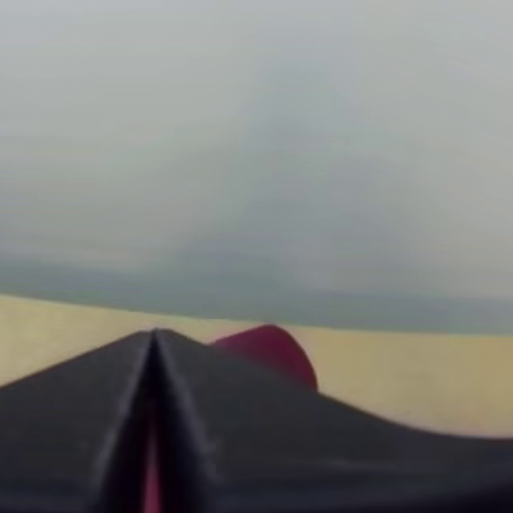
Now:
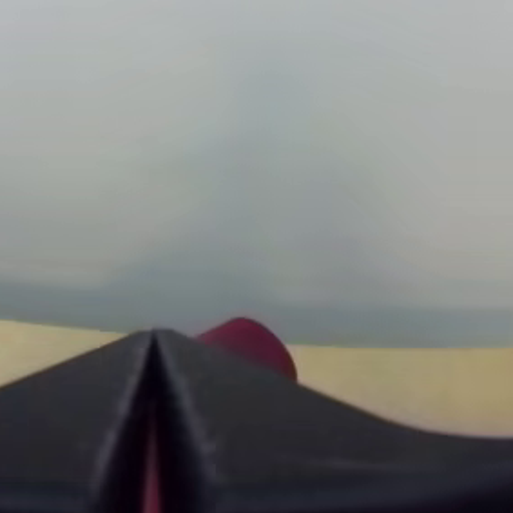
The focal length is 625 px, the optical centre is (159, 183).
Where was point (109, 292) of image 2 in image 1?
[147, 276]
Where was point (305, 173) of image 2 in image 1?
[345, 160]
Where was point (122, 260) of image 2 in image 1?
[161, 244]
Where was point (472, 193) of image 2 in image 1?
[506, 183]
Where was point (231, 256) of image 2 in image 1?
[269, 242]
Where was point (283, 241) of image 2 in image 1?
[321, 228]
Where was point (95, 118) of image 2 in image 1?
[139, 102]
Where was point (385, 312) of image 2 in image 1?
[418, 301]
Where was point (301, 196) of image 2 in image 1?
[341, 183]
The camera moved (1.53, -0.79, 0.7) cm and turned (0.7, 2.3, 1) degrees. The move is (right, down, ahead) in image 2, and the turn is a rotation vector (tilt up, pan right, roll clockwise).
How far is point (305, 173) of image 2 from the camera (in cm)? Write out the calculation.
In image 1: (345, 160)
Lens distortion: too large to triangulate
Depth ~ 55.4 cm
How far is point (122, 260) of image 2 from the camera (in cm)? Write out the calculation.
In image 1: (161, 244)
Lens distortion: small
Without the rotation = (161, 244) rotated by (-0.7, -2.3, -1) degrees = (137, 252)
Disparity in x = 137 - 122 = 15 px
Pixels from centre = 137 - 159 = -22 px
Depth = (focal length * move right - pixels from centre * move ahead) / disparity = (625 * 1.53 - (-22) * 0.7) / 15 = (956.25 - (-15.4)) / 15 = 971.65 / 15 = 64.8 cm
